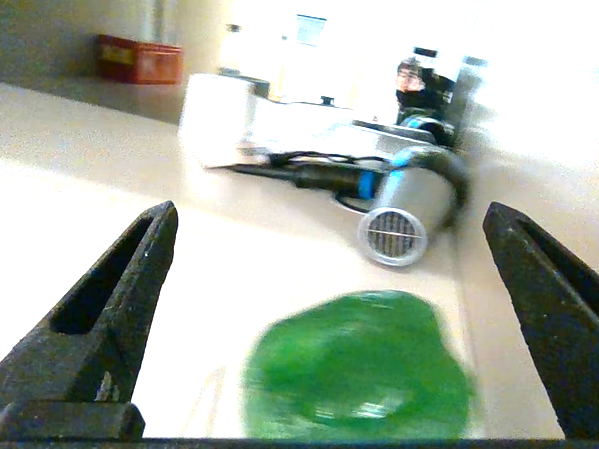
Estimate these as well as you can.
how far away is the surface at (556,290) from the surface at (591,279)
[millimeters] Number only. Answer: 8
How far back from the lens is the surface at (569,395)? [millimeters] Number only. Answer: 81
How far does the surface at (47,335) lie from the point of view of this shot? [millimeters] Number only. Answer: 71
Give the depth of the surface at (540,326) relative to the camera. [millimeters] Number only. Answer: 91
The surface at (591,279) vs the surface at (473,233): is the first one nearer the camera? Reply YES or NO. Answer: YES.
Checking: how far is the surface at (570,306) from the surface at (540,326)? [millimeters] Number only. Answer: 11
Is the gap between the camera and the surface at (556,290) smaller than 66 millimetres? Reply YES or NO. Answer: NO.
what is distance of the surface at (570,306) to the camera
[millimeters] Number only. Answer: 82
